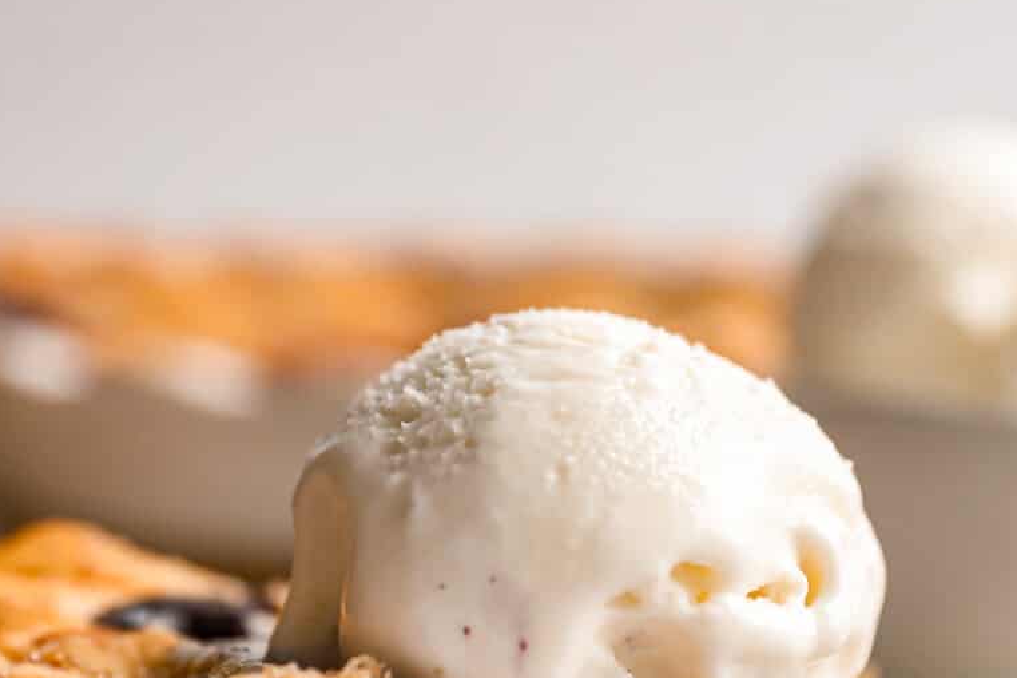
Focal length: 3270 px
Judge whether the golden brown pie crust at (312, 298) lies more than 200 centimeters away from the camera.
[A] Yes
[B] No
[B]
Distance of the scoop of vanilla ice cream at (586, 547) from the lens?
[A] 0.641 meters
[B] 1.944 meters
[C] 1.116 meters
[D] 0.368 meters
[D]
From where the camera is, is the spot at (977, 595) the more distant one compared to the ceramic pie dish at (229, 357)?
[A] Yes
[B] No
[B]
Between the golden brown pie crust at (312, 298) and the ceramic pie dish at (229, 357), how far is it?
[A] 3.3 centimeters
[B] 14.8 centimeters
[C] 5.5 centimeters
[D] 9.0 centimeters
[D]
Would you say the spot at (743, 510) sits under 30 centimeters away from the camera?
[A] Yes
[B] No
[B]
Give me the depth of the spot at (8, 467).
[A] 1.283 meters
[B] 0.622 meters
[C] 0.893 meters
[B]
